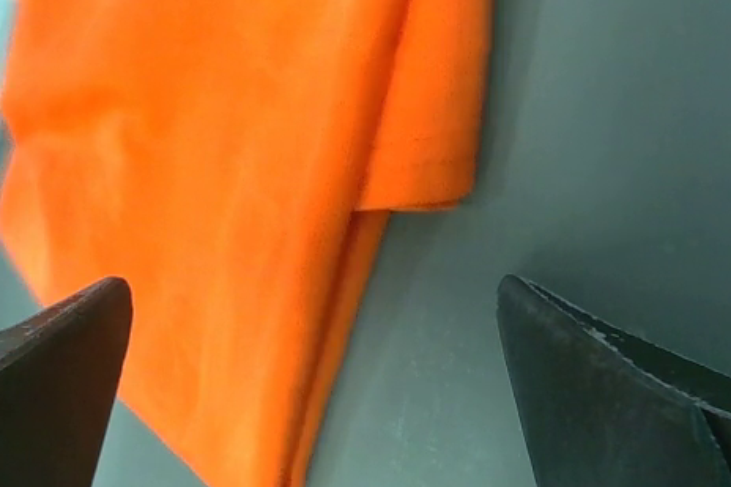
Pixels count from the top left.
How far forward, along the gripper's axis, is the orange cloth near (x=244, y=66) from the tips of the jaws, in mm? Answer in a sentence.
The forward offset of the orange cloth near (x=244, y=66) from the gripper's fingertips along the tool axis is 69 millimetres.

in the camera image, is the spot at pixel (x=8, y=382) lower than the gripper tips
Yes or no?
Yes.

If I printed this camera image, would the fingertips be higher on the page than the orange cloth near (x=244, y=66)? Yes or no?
No.

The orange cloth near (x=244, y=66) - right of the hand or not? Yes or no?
No

